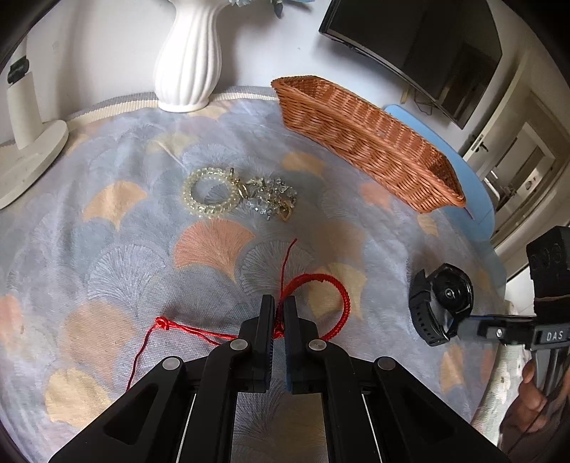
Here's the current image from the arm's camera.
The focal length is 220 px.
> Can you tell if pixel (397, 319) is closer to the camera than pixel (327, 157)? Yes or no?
Yes.
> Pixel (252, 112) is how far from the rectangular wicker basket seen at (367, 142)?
Approx. 16.6cm.
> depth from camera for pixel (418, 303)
Approx. 15.2cm.
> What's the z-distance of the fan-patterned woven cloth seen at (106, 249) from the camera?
Approx. 11.5cm.
